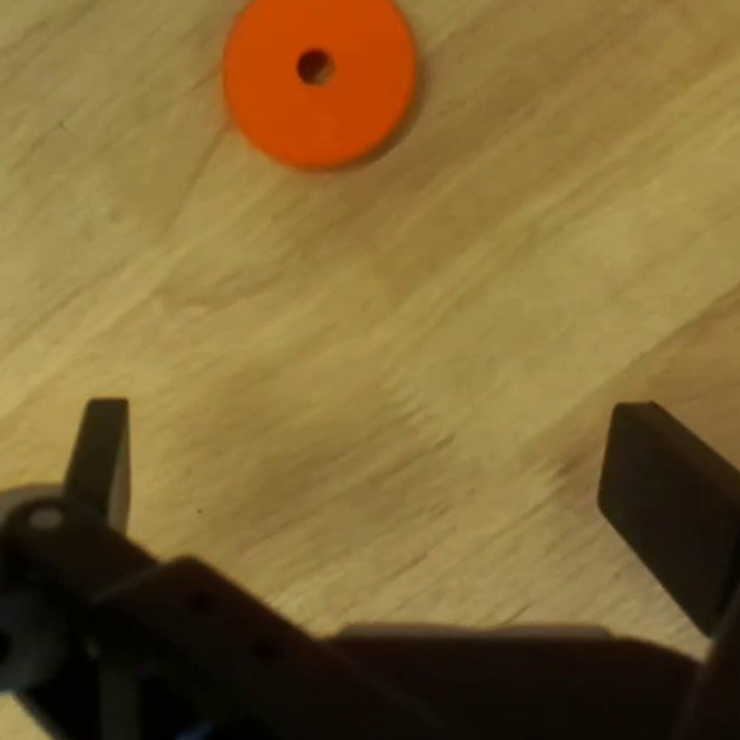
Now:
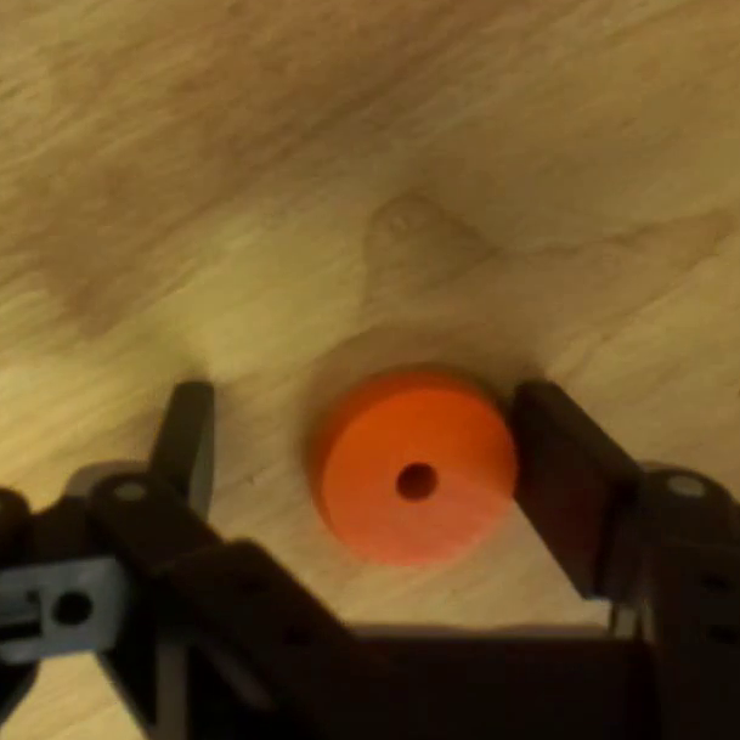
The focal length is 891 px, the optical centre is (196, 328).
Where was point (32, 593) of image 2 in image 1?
on the gripper
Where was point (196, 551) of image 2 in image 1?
on the gripper
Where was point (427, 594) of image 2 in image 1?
[249, 224]
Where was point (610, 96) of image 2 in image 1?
out of view
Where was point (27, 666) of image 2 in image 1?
on the gripper
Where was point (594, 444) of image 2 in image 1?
on the gripper
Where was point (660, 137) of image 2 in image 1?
out of view
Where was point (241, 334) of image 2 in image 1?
out of view
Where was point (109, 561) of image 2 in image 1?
on the gripper
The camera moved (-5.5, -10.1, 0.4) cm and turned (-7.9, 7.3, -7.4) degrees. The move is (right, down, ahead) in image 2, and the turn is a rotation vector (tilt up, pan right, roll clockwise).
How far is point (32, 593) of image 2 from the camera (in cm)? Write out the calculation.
Same point in image 1: it moves with the camera, so can't triangulate
Depth ≈ 10.9 cm
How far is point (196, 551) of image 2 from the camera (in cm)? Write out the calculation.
Same point in image 1: it moves with the camera, so can't triangulate
Depth ≈ 10.3 cm
